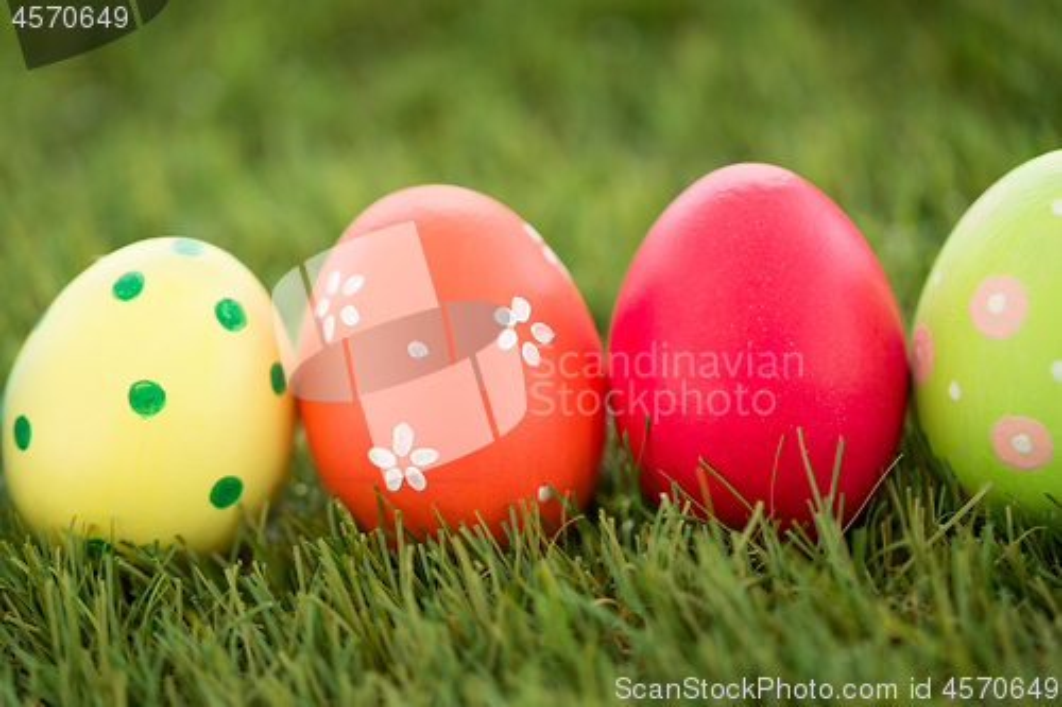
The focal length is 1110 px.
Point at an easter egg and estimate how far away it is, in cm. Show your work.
Location: (759, 351)
Endpoints: (733, 168), (780, 521)
Span in pixels = sqrt((780 - 733)**2 + (521 - 168)**2) = 356 px
Real span ~ 5.2 cm
Depth = focal length * real span / span in pixels = 1110 * 5.2 / 356 = 16.2 cm
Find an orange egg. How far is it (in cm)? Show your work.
Location: (449, 368)
Endpoints: (394, 194), (500, 533)
Span in pixels = sqrt((500 - 394)**2 + (533 - 194)**2) = 355 px
Real span ~ 5.3 cm
Depth = focal length * real span / span in pixels = 1110 * 5.3 / 355 = 16.6 cm
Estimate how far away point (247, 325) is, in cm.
17.1
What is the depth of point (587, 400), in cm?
17.2
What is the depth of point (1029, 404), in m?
0.156
